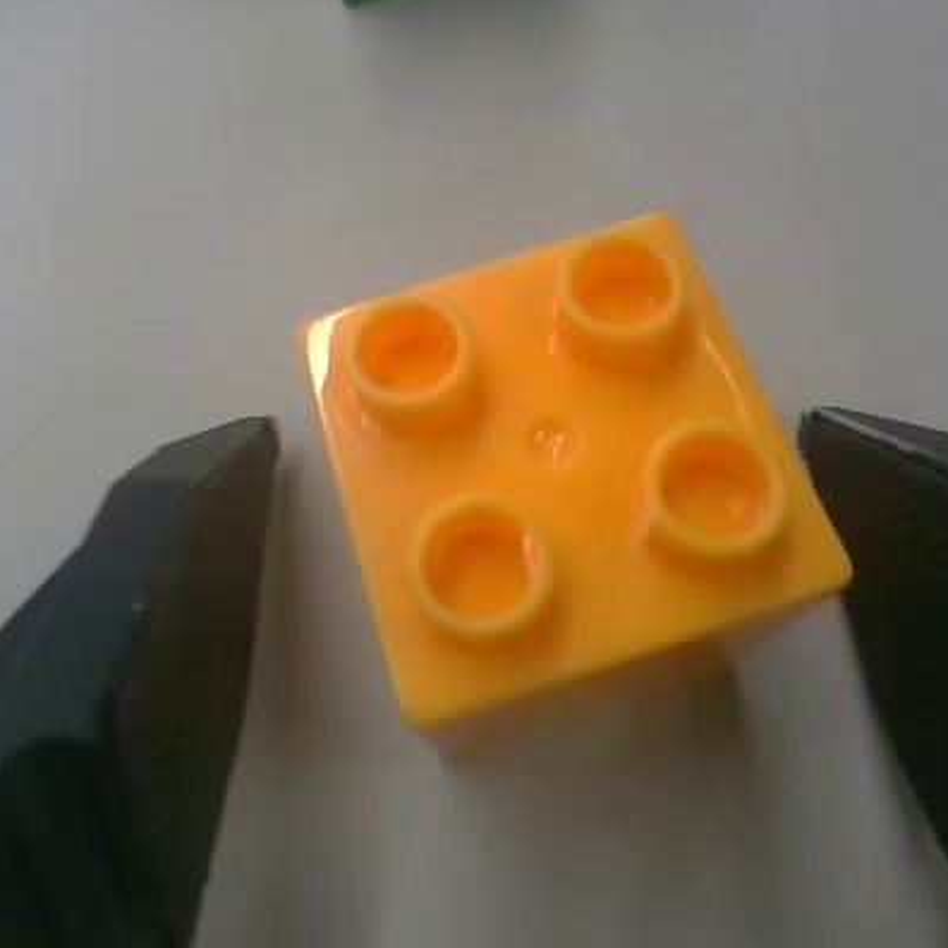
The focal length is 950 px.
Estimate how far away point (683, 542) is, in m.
0.07
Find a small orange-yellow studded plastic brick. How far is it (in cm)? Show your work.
Location: (578, 499)
Edges: (353, 533), (769, 410)
Size in pixels = sqrt((769 - 353)^2 + (533 - 410)^2) = 434 px
True size: about 3.5 cm
Depth = focal length * true size / size in pixels = 950 * 3.5 / 434 = 7.7 cm
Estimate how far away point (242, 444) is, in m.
0.09
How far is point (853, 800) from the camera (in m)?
0.09
